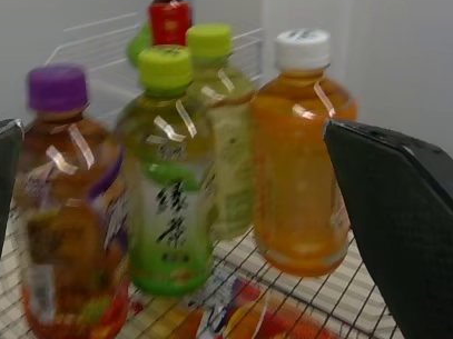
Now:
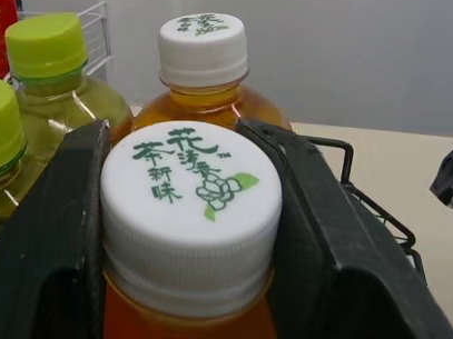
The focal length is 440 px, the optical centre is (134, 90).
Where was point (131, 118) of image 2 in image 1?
[254, 91]
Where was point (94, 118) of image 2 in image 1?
[230, 91]
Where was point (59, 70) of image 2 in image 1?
[214, 55]
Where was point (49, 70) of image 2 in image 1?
[208, 54]
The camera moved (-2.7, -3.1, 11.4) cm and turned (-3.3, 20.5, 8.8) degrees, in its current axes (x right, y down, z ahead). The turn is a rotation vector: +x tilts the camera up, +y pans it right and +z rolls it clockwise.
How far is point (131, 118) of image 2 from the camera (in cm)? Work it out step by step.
Match in image 1: (254, 91)
Lens distortion: small
Without the rotation = (254, 91) rotated by (3.3, -20.5, -8.8) degrees = (91, 60)
Shift in y = 60 - 118 = -58 px
Pixels from centre = 60 - 90 = -30 px
Depth = (focal length · move down - pixels from centre · move ahead) / shift = (440 · (-3.1) - (-30) · 11.4) / (-58) = (-1364 - (-342)) / (-58) = -1022 / (-58) = 17.6 cm
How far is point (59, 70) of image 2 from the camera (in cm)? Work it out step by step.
Match in image 1: (214, 55)
Lens distortion: small
Without the rotation = (214, 55) rotated by (3.3, -20.5, -8.8) degrees = (47, 29)
Shift in y = 29 - 70 = -41 px
Pixels from centre = 29 - 90 = -61 px
Depth = (focal length · move down - pixels from centre · move ahead) / shift = (440 · (-3.1) - (-61) · 11.4) / (-41) = (-1364 - (-695.4)) / (-41) = -668.6 / (-41) = 16.3 cm
